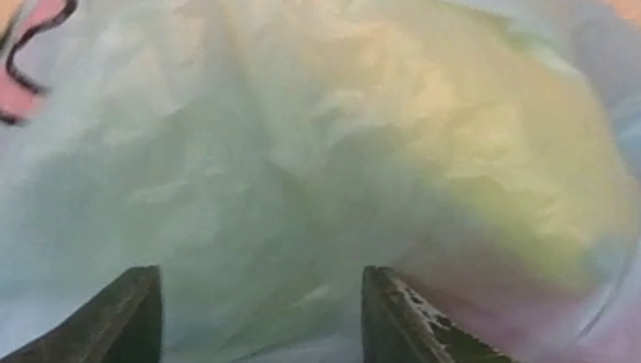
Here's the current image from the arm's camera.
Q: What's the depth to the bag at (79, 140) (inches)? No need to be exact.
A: Its depth is about 6 in.
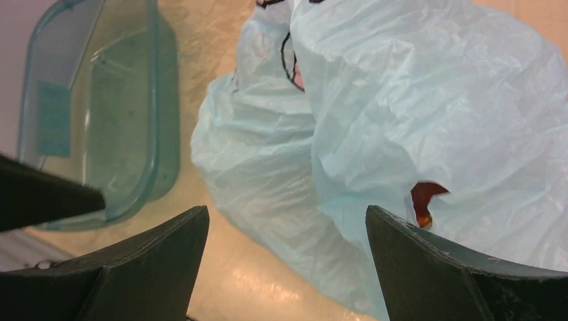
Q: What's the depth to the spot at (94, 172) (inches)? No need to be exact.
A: Its depth is about 19 in.
